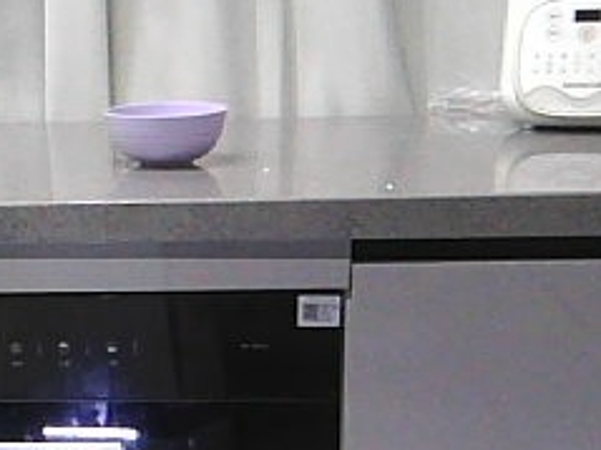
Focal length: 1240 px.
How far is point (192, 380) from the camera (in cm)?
120.1
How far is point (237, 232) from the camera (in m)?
1.134
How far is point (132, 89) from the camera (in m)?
1.737
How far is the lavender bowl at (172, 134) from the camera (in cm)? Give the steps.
Real size ≈ 11.8 cm
Edge pixels: (109, 134), (222, 134)
Apparent size = 222 − 109 = 113 px
Depth = focal length × real size ÷ apparent size = 1240 × 11.8 ÷ 113 = 129.5 cm
